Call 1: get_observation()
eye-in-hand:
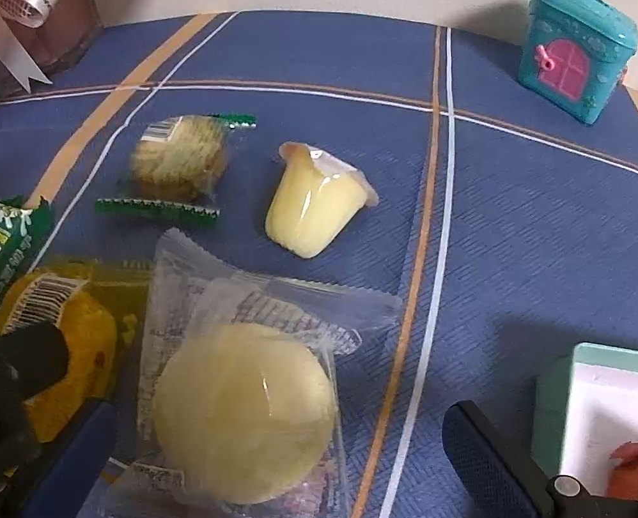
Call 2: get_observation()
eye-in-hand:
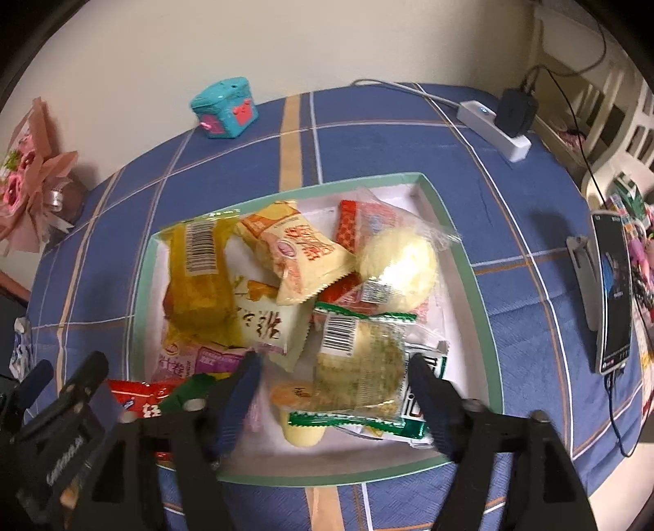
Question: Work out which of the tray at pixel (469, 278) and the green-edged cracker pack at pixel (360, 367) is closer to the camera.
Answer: the green-edged cracker pack

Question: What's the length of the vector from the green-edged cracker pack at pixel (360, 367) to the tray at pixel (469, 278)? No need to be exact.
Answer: 105 millimetres

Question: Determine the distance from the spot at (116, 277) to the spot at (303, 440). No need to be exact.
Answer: 309 millimetres

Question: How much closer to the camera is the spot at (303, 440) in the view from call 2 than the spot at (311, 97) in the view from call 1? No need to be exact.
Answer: 88 millimetres

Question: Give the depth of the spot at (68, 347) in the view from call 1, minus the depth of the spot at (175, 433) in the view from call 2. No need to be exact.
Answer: 48 millimetres

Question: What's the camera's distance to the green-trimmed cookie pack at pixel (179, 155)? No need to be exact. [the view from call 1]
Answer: 178 millimetres

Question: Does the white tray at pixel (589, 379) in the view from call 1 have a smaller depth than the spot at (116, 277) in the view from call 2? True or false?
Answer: true

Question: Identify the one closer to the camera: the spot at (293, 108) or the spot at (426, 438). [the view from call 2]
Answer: the spot at (426, 438)

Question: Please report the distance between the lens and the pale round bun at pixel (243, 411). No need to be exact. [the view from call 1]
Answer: 96 millimetres

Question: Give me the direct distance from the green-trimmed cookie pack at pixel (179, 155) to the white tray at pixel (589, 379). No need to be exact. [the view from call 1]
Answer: 206 millimetres

